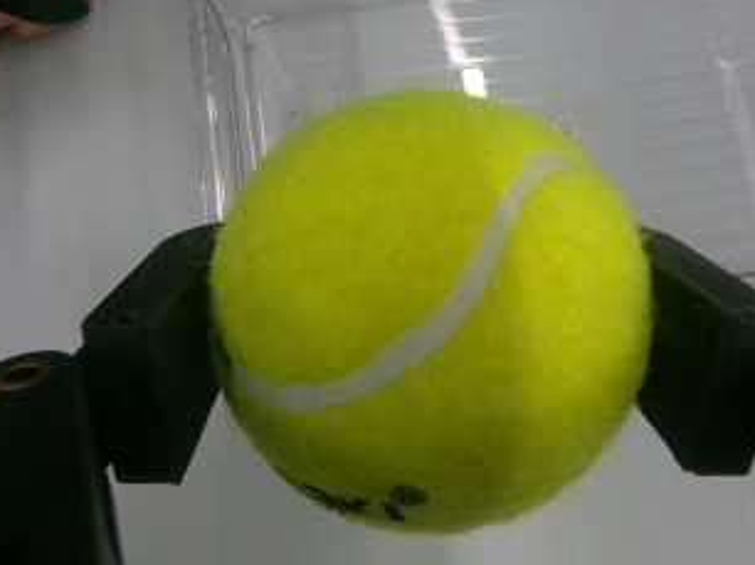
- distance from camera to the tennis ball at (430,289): 6.3cm
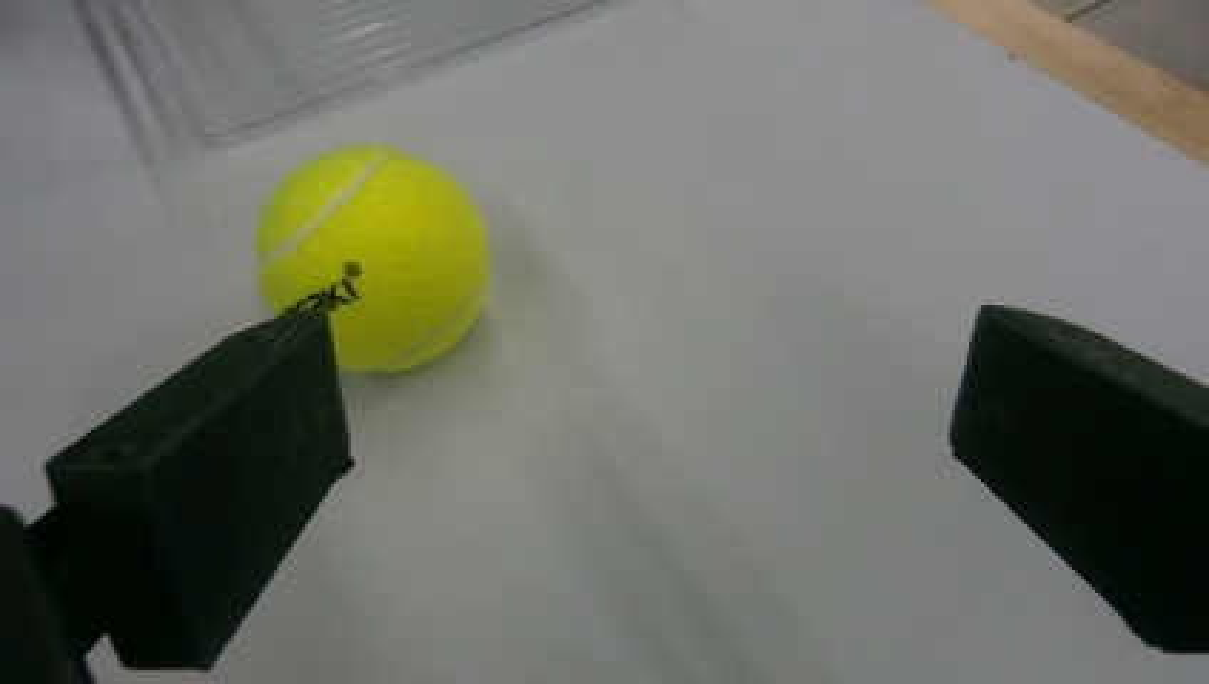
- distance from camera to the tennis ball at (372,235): 15.9cm
